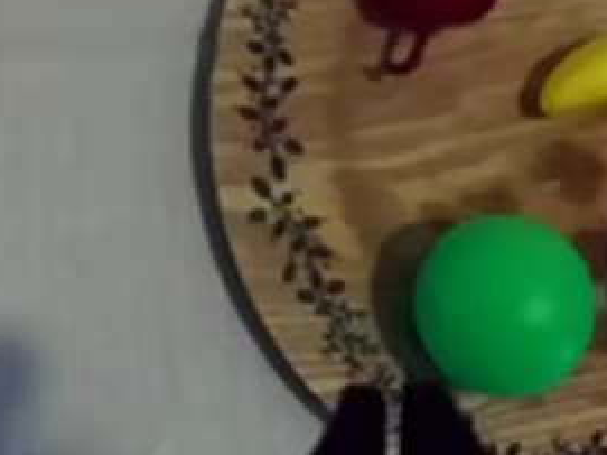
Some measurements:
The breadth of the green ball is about 6.8cm.
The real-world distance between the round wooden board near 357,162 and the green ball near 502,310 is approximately 9.0cm.
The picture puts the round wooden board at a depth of 35.3cm.
